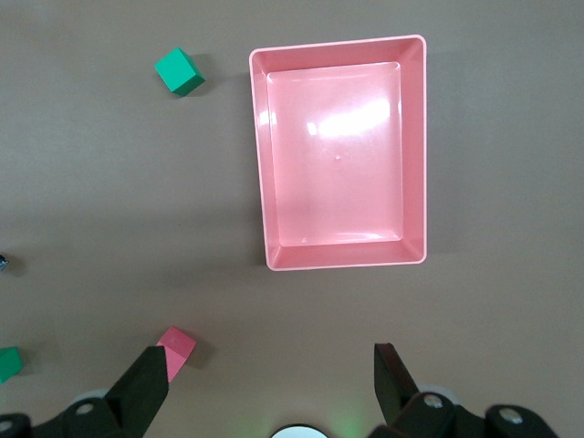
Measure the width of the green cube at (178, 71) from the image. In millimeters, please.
Approx. 54 mm.
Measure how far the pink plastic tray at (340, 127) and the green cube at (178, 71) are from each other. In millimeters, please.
Approx. 270 mm.
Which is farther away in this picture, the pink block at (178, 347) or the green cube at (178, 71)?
The pink block.
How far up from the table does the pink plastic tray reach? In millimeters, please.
Approx. 83 mm.
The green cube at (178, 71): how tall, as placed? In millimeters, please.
Approx. 54 mm.
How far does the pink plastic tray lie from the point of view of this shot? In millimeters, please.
Approx. 589 mm.
